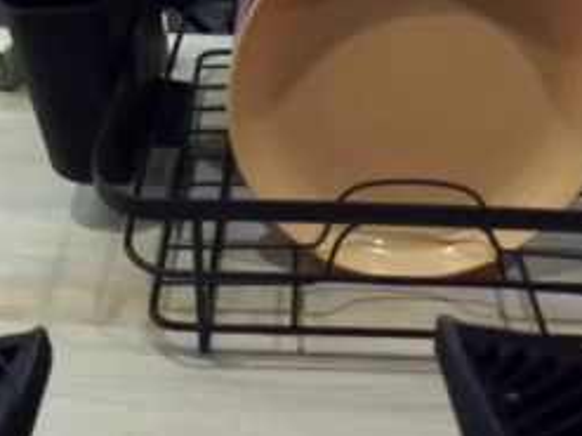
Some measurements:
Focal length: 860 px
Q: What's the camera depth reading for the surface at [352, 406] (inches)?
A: From the viewpoint of this photo, the surface at [352, 406] is 14.7 inches away.
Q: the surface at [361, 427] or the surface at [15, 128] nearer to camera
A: Weighing the surface at [361, 427] against the surface at [15, 128] for camera distance, the nearer is the surface at [361, 427].
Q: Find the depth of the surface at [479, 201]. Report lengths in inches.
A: Judging by eye, the surface at [479, 201] is 16.4 inches from the camera.
